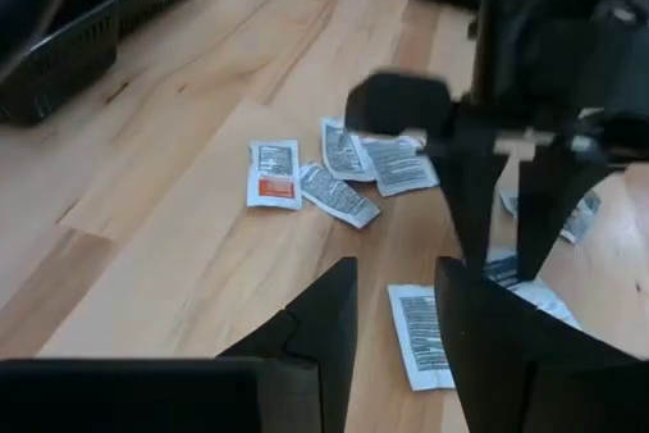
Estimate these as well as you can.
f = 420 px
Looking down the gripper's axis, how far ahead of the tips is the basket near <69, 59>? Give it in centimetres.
17.4 centimetres
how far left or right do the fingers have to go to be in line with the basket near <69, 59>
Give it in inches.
Left: 7.6 inches
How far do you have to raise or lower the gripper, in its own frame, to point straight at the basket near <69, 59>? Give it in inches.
Up: 2.1 inches
